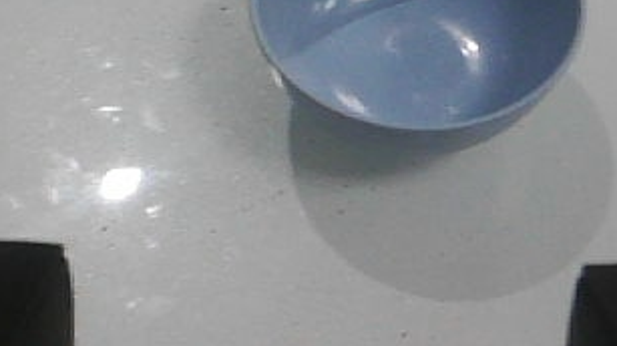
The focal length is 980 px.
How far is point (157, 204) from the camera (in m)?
0.402
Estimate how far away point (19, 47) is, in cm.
44.8
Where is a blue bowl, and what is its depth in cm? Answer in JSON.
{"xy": [419, 5], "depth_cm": 45.6}
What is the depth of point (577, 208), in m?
0.403
